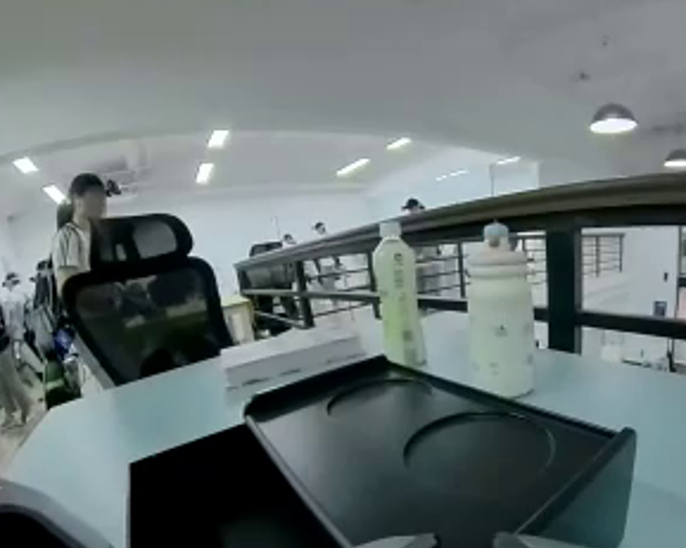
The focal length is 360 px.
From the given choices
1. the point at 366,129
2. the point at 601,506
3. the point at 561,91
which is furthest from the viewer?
the point at 561,91

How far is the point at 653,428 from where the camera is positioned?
23.8 cm

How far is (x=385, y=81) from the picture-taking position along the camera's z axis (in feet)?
11.953

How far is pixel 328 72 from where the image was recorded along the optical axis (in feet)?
11.205

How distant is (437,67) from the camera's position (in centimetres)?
379.1

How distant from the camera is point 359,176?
23.152 feet

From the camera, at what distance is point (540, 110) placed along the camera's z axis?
448.4 cm

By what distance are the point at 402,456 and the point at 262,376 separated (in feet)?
1.536

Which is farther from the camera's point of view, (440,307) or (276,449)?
(440,307)

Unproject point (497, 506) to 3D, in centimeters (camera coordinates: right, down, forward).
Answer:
(6.5, 10.4, 12.8)

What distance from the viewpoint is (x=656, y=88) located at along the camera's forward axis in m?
3.774

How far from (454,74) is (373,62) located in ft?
3.297

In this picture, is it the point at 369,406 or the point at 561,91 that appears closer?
the point at 369,406

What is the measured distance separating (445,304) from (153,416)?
720 mm

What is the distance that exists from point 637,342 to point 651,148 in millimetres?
3819

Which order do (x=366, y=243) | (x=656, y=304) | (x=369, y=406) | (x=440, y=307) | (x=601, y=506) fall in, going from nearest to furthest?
1. (x=601, y=506)
2. (x=369, y=406)
3. (x=440, y=307)
4. (x=366, y=243)
5. (x=656, y=304)

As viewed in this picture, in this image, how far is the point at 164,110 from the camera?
9.784ft

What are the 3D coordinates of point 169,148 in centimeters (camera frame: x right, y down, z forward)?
(-299.8, -218.5, 634.2)

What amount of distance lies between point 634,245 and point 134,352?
318.71 inches

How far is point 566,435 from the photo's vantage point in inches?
6.35

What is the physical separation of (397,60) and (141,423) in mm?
4007

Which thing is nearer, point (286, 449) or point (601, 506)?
point (601, 506)

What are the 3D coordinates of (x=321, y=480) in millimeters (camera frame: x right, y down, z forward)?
(-17, 110, 179)
